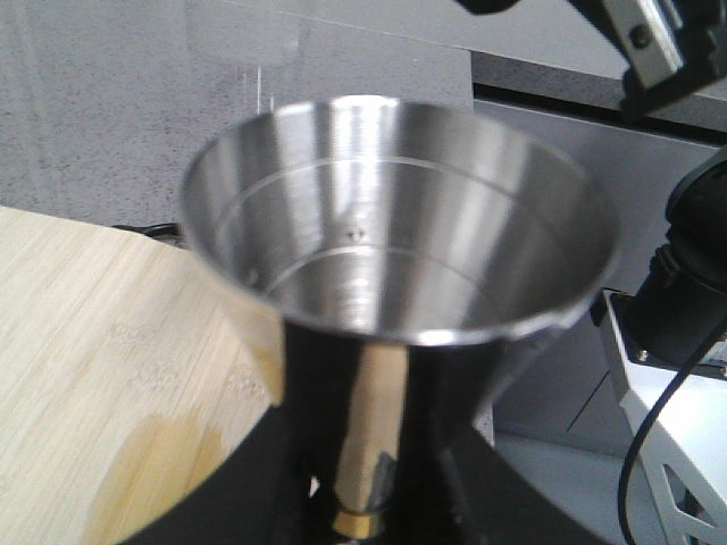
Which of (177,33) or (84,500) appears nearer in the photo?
(84,500)

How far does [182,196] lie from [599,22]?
0.101 metres

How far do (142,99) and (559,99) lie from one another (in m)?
0.511

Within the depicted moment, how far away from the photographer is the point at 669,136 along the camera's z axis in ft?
2.395

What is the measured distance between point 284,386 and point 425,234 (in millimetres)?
56

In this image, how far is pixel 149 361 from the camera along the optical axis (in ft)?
0.837

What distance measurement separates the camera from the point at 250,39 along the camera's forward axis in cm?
61.2

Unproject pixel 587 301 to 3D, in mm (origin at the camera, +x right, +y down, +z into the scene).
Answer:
(28, 6, 70)

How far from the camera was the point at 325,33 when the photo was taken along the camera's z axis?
26.14 inches

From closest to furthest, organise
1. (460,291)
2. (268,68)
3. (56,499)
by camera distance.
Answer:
(460,291), (56,499), (268,68)

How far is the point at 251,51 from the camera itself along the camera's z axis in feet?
1.929

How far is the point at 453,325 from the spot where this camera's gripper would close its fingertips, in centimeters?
2.6

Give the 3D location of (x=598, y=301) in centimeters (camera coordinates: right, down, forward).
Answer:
(22.4, 4.9, 53.9)

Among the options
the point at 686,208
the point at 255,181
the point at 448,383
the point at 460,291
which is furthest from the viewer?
the point at 686,208

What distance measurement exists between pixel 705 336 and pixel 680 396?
6.2 centimetres

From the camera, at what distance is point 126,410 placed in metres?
0.235

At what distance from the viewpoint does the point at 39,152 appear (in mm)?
393

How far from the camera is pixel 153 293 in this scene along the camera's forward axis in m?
0.288

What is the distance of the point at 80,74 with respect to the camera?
490 mm

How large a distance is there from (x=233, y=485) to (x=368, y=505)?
0.88 inches

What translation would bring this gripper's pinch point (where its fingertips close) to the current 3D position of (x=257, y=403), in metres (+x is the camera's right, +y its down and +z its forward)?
(-0.046, 0.034, 0.129)

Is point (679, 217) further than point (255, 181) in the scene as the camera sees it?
Yes

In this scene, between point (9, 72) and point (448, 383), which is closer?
point (448, 383)

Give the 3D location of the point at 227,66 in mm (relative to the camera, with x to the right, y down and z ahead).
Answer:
(-133, -179, 550)

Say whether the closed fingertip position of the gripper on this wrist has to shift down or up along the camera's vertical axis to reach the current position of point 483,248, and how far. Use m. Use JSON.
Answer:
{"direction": "up", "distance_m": 0.033}

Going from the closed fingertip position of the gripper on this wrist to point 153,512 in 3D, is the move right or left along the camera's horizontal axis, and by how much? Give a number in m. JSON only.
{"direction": "left", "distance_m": 0.076}

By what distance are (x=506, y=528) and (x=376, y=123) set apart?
0.226 feet
